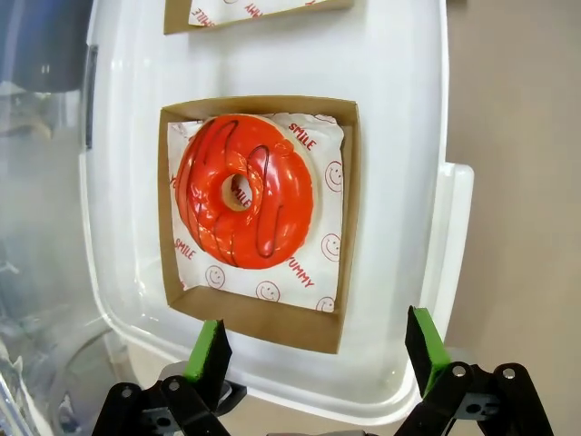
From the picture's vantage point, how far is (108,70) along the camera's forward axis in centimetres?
24.6

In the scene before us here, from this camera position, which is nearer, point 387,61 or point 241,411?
point 387,61

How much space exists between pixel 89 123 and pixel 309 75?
0.202 meters

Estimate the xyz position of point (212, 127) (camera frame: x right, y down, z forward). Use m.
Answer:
(-0.045, -0.055, 0.181)

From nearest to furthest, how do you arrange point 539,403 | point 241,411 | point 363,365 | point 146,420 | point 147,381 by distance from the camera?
1. point 539,403
2. point 146,420
3. point 363,365
4. point 241,411
5. point 147,381

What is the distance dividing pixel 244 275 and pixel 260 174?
0.088m

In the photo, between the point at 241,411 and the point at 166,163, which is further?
the point at 241,411

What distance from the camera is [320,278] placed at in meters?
0.212

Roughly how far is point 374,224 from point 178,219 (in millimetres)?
132

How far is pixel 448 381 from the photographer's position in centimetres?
8.0

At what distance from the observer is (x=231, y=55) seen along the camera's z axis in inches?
8.15

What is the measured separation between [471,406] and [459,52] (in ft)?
0.583

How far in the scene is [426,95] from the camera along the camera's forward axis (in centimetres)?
16.3

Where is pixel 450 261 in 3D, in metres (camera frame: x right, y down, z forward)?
(0.084, 0.020, 0.159)

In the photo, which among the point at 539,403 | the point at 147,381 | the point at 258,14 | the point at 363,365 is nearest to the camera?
the point at 539,403

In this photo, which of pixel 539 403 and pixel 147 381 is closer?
pixel 539 403

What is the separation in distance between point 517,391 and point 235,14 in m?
0.252

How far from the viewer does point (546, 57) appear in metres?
0.133

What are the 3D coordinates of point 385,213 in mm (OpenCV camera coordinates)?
(56, -6, 188)

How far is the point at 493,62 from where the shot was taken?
14.8 centimetres

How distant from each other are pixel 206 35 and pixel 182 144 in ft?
0.283

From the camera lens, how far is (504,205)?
163mm

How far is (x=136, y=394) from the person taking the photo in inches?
3.40
